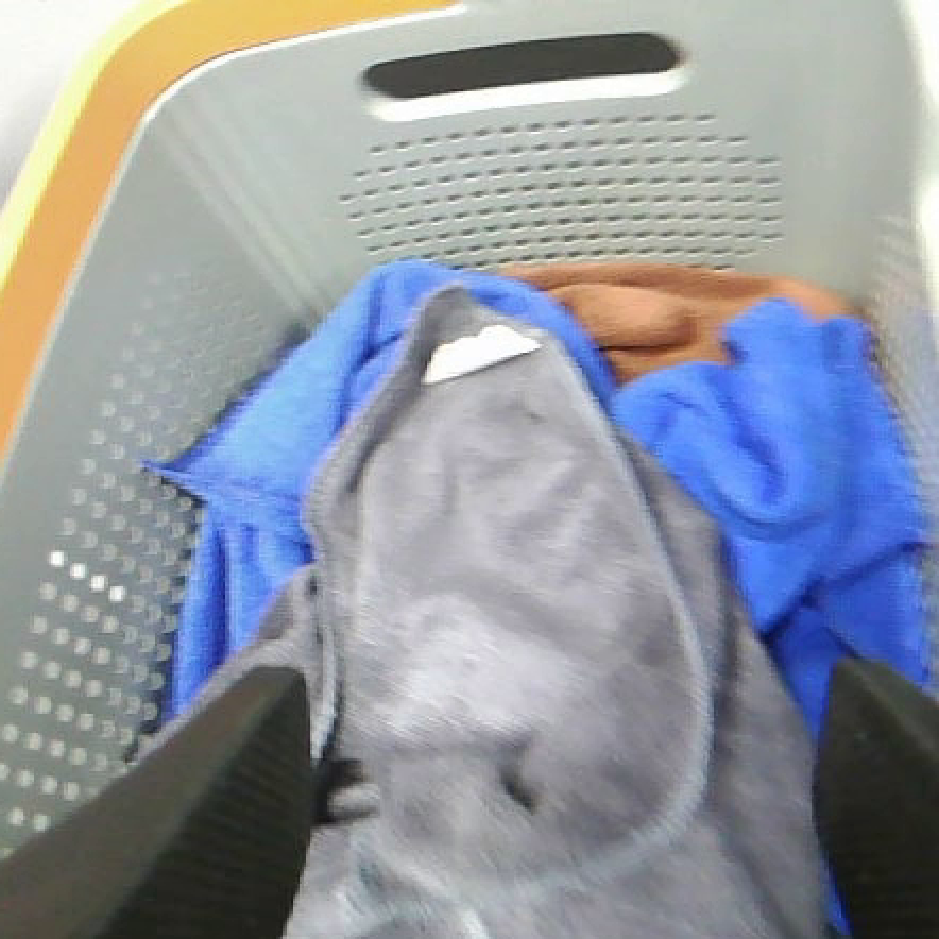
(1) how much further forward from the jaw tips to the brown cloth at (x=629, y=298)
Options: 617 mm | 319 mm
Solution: 319 mm
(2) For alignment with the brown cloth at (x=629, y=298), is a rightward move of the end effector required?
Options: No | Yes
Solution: Yes
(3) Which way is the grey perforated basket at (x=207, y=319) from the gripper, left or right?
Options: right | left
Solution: left
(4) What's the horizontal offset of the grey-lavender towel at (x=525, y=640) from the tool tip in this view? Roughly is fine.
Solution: 8 mm left
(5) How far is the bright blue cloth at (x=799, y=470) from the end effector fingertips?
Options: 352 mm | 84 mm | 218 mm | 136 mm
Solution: 218 mm
